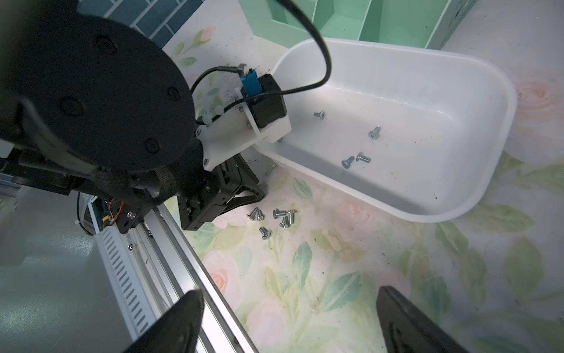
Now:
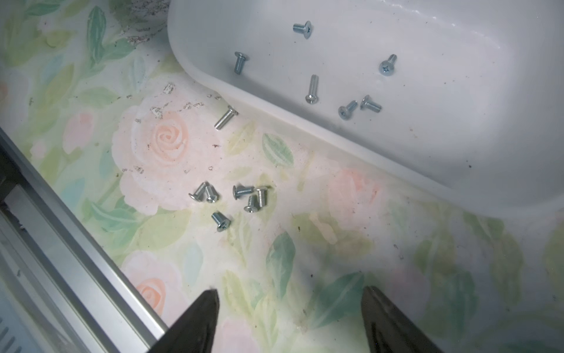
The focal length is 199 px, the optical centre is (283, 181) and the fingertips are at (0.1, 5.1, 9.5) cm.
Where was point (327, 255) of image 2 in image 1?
[334, 259]
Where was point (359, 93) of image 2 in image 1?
[355, 151]
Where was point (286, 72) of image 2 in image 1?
[308, 140]
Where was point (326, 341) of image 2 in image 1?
[332, 321]
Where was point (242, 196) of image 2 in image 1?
[278, 217]
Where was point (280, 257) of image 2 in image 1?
[302, 259]
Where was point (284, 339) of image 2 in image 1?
[302, 318]
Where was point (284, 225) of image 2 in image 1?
[305, 237]
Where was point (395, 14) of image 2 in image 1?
[380, 101]
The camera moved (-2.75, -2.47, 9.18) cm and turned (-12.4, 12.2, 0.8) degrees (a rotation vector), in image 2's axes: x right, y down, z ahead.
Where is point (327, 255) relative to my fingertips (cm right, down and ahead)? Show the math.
Same point in image 1: (334, 259)
Lens distortion: small
Without the rotation = (334, 259) rotated by (12.4, -12.2, -0.8) degrees = (290, 210)
Shift in y = 210 − 255 = -45 px
Pixels from centre = 210 − 181 = 29 px
Depth = (focal length × move down − pixels from centre × move ahead) ÷ shift = (199 × (-2.47) − 29 × 9.18) ÷ (-45) = (-491.53 − 266.22) ÷ (-45) = -757.75 ÷ (-45) = 16.8 cm
Right of the camera ≈ 3.8 cm
Down from the camera ≈ 5.8 cm
From the fingertips = (right, down, depth) − fingertips = (3.8, 5.8, 16.8) − (0.1, 5.1, 9.5) = (3.7, 0.7, 7.3) cm
Between the fingers? no
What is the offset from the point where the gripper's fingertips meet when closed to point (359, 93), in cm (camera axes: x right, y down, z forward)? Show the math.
Same point in image 1: (355, 151)
Lens distortion: small
Without the rotation = (355, 151) rotated by (12.4, -12.2, -0.8) degrees = (312, 107)
Shift in x = 312 − 359 = -47 px
Pixels from centre = 312 − 283 = 29 px
Depth = (focal length × move right − pixels from centre × move ahead) ÷ shift = (199 × (-2.75) − 29 × 9.18) ÷ (-47) = (-547.25 − 266.22) ÷ (-47) = -813.47 ÷ (-47) = 17.3 cm
Right of the camera ≈ 6.6 cm
Down from the camera ≈ -7.1 cm
From the fingertips = (right, down, depth) − fingertips = (6.6, -7.1, 17.3) − (0.1, 5.1, 9.5) = (6.5, -12.2, 7.8) cm
Between the fingers? no
